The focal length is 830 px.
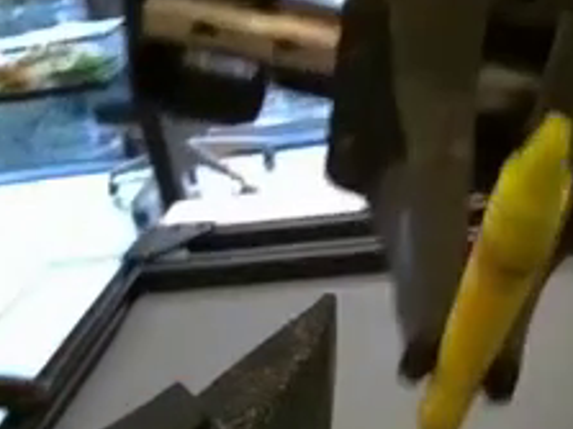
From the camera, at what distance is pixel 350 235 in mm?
632

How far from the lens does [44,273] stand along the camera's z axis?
287.5cm

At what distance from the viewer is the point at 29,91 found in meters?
1.840

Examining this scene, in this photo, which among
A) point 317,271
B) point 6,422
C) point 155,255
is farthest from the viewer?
point 155,255

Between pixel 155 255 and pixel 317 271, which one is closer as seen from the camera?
pixel 317 271

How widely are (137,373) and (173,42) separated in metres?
0.360

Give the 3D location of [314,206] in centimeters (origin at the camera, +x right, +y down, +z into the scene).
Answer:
(2.4, -0.7, 67.5)

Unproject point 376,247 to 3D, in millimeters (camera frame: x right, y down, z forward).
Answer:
(64, 23, 583)

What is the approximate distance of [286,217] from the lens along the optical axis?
663 millimetres

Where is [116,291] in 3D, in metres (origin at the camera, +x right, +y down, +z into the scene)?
(-0.118, 0.054, 0.608)

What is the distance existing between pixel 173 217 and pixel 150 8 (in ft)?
1.715

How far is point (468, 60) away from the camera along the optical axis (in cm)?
16.7

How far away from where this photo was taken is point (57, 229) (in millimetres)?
3212

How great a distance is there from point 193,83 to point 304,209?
45.7 cm

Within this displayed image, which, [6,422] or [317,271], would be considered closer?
[6,422]

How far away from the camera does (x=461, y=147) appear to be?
0.157 metres

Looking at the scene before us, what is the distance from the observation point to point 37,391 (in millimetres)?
496

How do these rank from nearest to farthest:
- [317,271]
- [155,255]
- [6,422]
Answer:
[6,422], [317,271], [155,255]

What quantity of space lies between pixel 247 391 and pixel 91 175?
356.4cm

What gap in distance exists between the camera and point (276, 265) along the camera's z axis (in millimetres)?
601

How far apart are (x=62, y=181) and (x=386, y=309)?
10.427 feet

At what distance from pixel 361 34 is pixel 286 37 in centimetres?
2.7
